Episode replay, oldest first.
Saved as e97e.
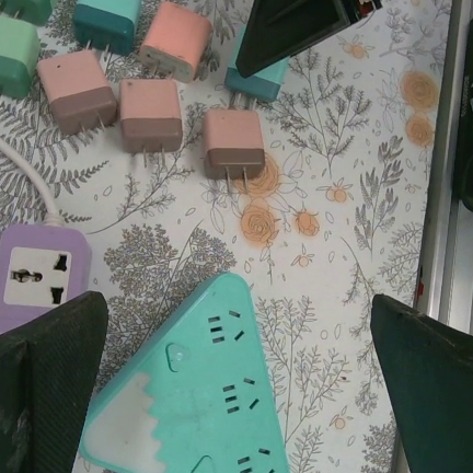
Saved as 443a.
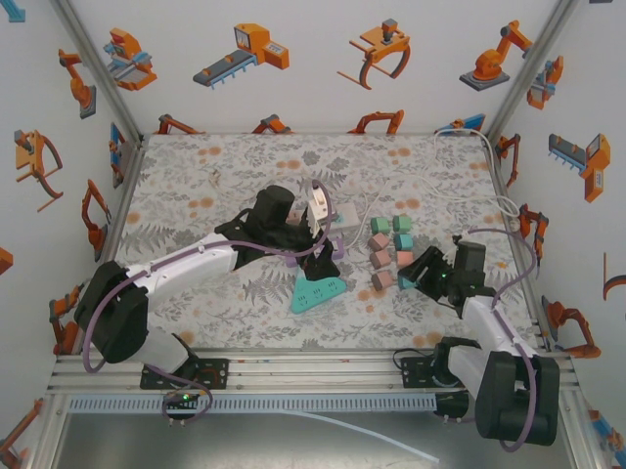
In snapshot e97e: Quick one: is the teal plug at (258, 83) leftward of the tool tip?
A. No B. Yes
A.
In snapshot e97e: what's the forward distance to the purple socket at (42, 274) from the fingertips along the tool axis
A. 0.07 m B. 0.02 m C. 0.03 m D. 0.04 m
A.
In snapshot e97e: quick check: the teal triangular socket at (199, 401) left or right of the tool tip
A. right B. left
B.
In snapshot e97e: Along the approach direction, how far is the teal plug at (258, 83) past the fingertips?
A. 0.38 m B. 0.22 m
B.
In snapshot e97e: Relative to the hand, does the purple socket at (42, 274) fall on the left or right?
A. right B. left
B.
